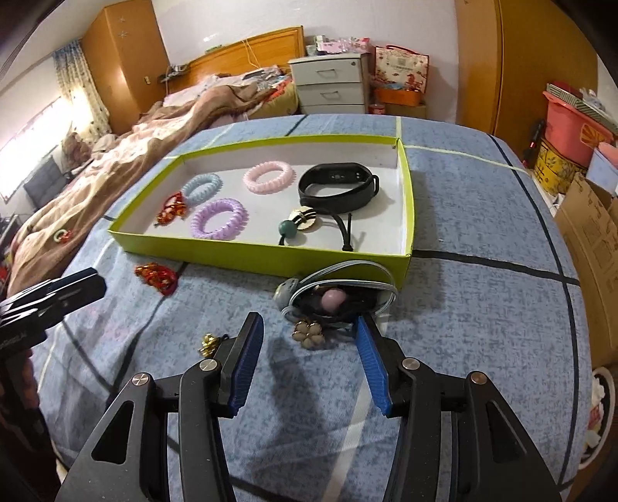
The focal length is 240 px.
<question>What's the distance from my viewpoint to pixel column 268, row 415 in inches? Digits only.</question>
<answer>3.9</answer>
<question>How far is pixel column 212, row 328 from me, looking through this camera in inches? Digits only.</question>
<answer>5.4</answer>
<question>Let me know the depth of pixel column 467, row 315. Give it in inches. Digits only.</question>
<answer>4.4</answer>
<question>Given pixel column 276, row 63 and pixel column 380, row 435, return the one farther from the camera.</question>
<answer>pixel column 276, row 63</answer>
